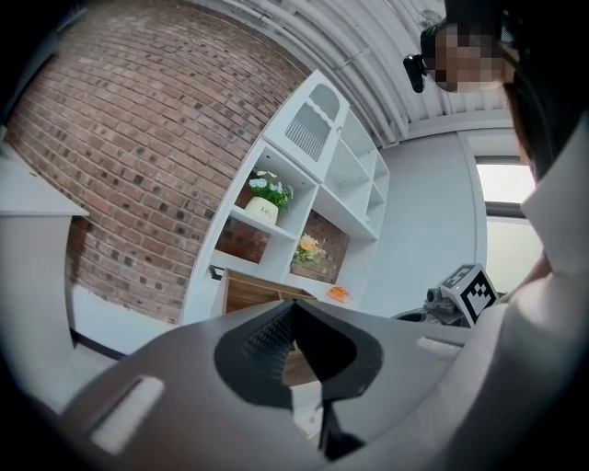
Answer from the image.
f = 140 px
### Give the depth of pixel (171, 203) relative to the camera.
Estimated at 19.7 inches.

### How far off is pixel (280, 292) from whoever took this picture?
Approximately 9.8 inches.

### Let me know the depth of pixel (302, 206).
Somewhere near 22.6 inches.

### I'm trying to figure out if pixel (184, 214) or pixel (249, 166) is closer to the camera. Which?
That's pixel (249, 166).

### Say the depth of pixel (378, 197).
Its depth is about 38.3 inches.

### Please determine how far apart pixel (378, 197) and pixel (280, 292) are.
Just about 42.1 inches.

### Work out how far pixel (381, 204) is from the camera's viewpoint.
That's 40.0 inches.

